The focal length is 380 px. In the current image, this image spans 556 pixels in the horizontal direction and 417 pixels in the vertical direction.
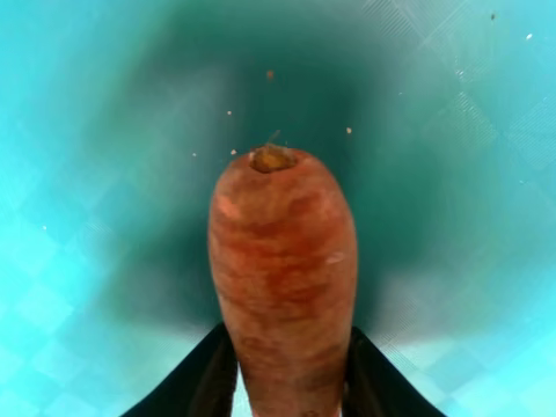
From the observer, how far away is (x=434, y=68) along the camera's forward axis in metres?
0.07

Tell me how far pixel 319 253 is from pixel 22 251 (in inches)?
2.90

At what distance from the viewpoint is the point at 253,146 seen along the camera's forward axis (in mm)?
79

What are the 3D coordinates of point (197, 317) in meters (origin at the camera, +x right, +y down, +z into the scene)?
(-0.020, 0.028, 0.095)

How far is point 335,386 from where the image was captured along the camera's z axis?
8.0 cm

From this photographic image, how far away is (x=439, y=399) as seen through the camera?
10.1cm

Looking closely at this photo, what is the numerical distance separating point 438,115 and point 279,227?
4.0 cm

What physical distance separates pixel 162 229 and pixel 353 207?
4.4 centimetres

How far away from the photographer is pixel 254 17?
0.07m

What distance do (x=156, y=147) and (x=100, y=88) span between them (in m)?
0.02

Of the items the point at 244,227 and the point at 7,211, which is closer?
the point at 244,227

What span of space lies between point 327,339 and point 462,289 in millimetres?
38

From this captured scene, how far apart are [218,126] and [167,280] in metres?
0.04

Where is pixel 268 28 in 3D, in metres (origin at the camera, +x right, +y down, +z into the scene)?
(-0.002, -0.034, 0.071)

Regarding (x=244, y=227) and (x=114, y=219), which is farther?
(x=114, y=219)

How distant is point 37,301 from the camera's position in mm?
97

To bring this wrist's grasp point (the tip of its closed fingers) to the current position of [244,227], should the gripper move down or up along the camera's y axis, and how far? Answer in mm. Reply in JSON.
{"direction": "up", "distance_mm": 31}

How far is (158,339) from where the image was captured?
99 mm

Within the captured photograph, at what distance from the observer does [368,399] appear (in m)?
0.07

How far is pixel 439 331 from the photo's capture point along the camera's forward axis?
0.305 feet

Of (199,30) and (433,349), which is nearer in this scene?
(199,30)

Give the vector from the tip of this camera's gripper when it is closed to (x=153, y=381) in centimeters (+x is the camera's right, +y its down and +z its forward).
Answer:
(-3.6, 1.4, 0.9)

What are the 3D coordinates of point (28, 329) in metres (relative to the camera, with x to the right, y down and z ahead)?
(-0.066, 0.032, 0.100)

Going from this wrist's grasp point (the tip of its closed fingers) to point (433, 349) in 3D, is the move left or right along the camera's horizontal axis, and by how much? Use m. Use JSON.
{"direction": "right", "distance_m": 0.038}

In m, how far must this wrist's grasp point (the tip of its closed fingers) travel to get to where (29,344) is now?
0.07
